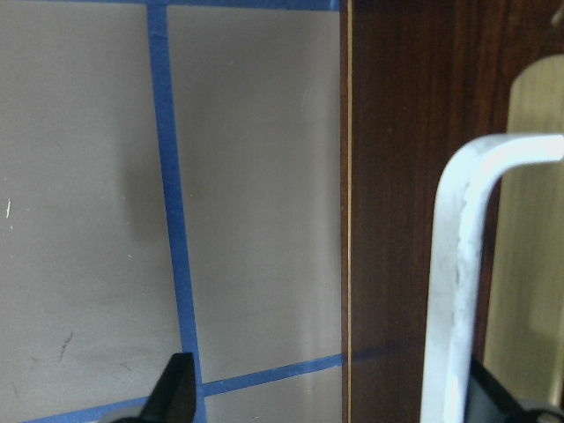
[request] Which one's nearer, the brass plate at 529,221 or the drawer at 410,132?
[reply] The brass plate
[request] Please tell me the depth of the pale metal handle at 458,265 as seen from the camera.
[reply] 5.2in
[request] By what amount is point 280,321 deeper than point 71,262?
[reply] 2.0in
